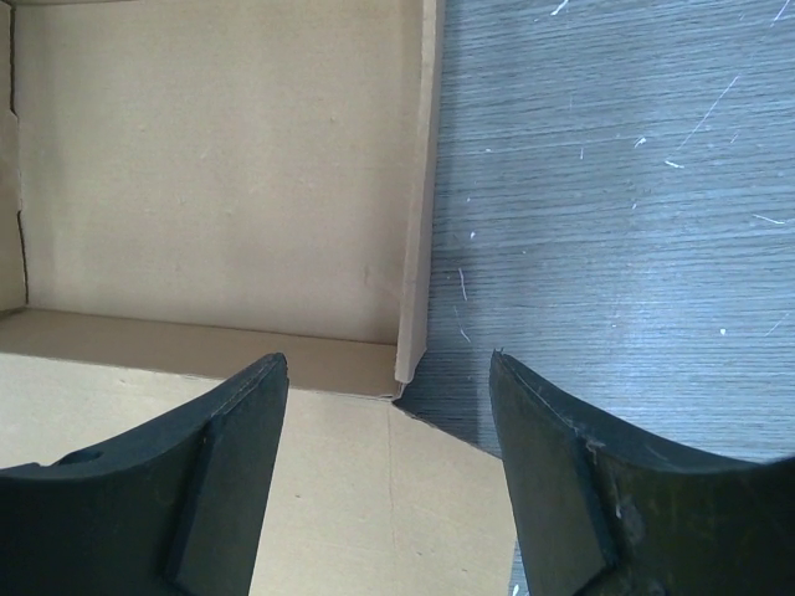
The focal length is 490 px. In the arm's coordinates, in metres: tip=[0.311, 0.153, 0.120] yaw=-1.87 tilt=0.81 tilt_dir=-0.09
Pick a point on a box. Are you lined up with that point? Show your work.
Box: pixel (216, 164)
Where the gripper would land, going straight down: (425, 325)
Offset right in the image ≈ -0.119 m
Offset up in the image ≈ 0.084 m
Image right, in the arm's axes = (cos(yaw), sin(yaw)) = (cos(-1.87), sin(-1.87)) = (-0.295, -0.956)
Image up, in the arm's axes = (-sin(yaw), cos(yaw)) = (0.956, -0.295)
Move = offset right * image right + offset up * image up = -0.119 * (-0.295, -0.956) + 0.084 * (0.956, -0.295) = (0.115, 0.089) m
New position = tip + move = (0.311, 0.153) + (0.115, 0.089) = (0.426, 0.242) m
Distance to move = sqrt(0.115^2 + 0.089^2) = 0.145 m
Lined up (within 0.02 m)? 0.145 >= 0.02, so no
